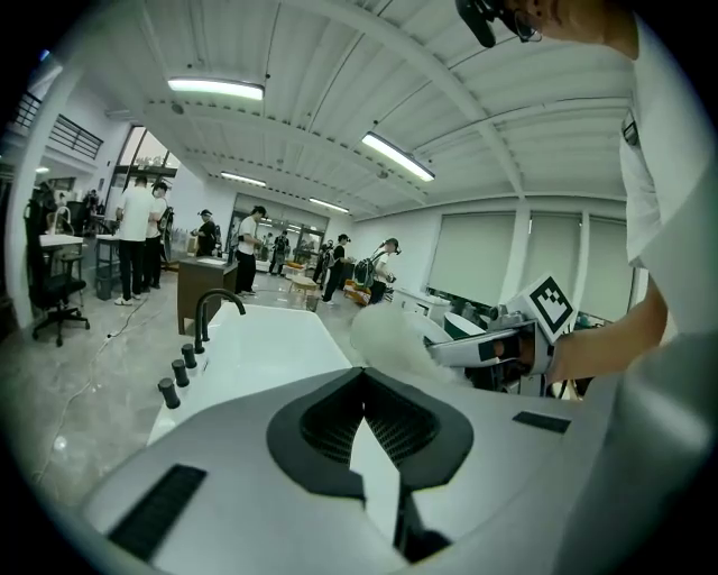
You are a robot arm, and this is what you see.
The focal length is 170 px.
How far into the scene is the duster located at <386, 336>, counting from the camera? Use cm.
15.9
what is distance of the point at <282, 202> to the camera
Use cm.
459.3
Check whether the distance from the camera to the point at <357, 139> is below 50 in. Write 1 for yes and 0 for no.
0
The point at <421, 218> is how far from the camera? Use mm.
3738
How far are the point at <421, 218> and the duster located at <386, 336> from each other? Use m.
4.211
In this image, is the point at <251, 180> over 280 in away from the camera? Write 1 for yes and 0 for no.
0
